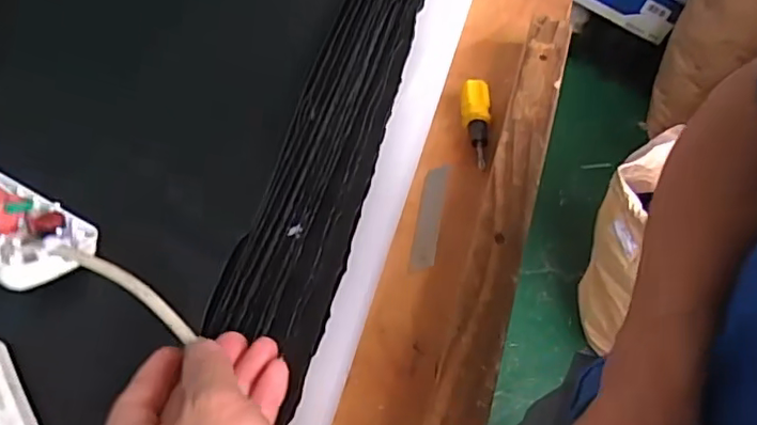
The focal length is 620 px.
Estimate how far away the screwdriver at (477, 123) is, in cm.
53.4
